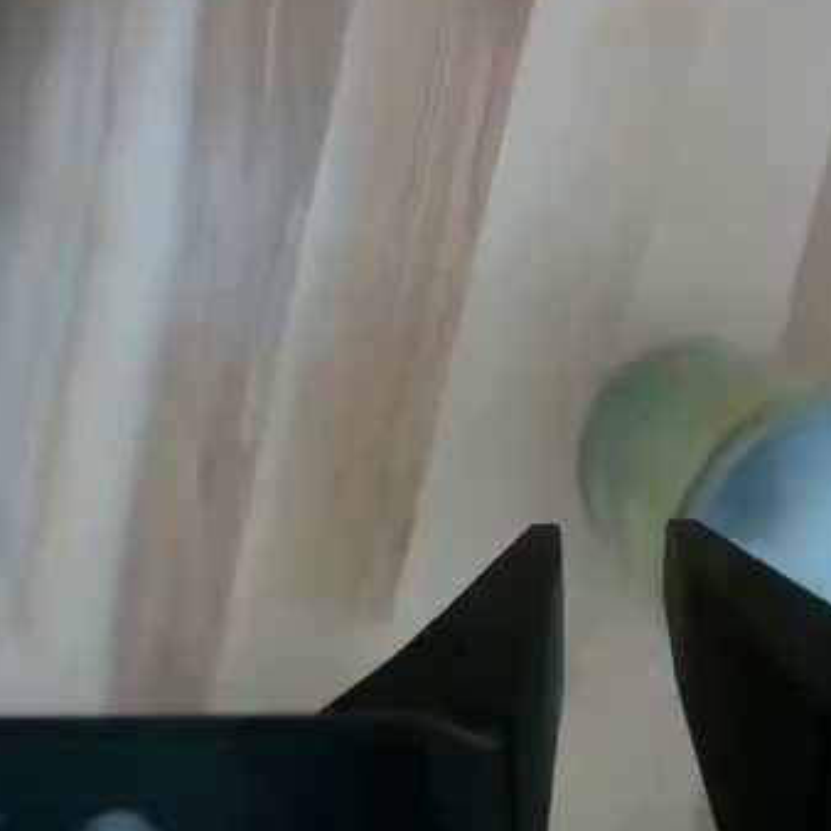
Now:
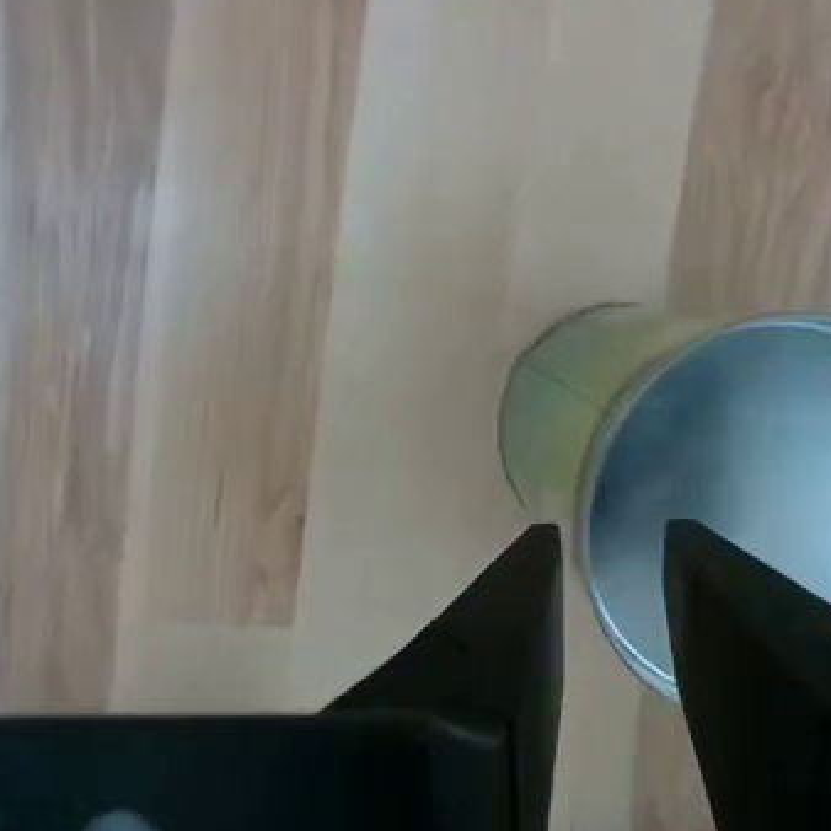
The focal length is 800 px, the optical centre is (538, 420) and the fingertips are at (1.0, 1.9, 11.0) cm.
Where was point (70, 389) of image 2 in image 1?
[213, 374]
